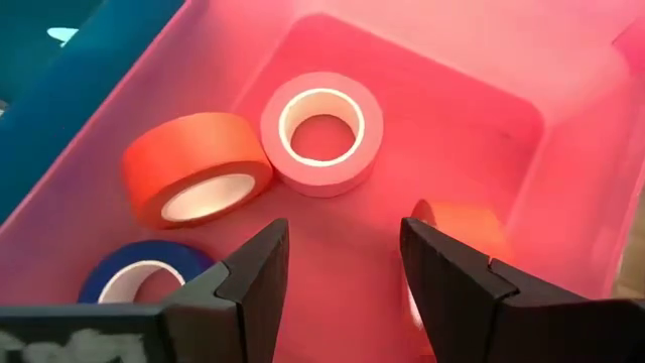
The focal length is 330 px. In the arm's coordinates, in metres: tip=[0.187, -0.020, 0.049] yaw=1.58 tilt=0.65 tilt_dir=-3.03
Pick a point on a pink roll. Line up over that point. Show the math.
Pink roll: pixel (323, 127)
Spot straight below the gripper: (352, 251)
Error right in the picture ~ -0.015 m
Error up in the picture ~ 0.070 m
Picture right, in the arm's axes = (cos(yaw), sin(yaw)) = (cos(1.58), sin(1.58)) = (-0.009, 1.000)
Picture up, in the arm's axes = (-sin(yaw), cos(yaw)) = (-1.000, -0.009)
Move = error right * picture right + error up * picture up = -0.015 * (-0.009, 1.000) + 0.070 * (-1.000, -0.009) = (-0.070, -0.016) m
Target = tip + move = (0.187, -0.020) + (-0.070, -0.016) = (0.117, -0.036) m
Distance to move = sqrt((-0.070)**2 + (-0.016)**2) = 0.072 m
Already lined up (within 0.02 m)? 0.072 >= 0.02, so no
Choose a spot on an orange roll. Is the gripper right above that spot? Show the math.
Orange roll: pixel (197, 165)
Spot straight below the gripper: (352, 251)
Error right in the picture ~ -0.060 m
Error up in the picture ~ 0.028 m
Picture right, in the arm's axes = (cos(yaw), sin(yaw)) = (cos(1.58), sin(1.58)) = (-0.009, 1.000)
Picture up, in the arm's axes = (-sin(yaw), cos(yaw)) = (-1.000, -0.009)
Move = error right * picture right + error up * picture up = -0.060 * (-0.009, 1.000) + 0.028 * (-1.000, -0.009) = (-0.027, -0.060) m
Target = tip + move = (0.187, -0.020) + (-0.027, -0.060) = (0.160, -0.080) m
Distance to move = sqrt((-0.027)**2 + (-0.060)**2) = 0.066 m
Lined up (within 0.02 m)? 0.066 >= 0.02, so no
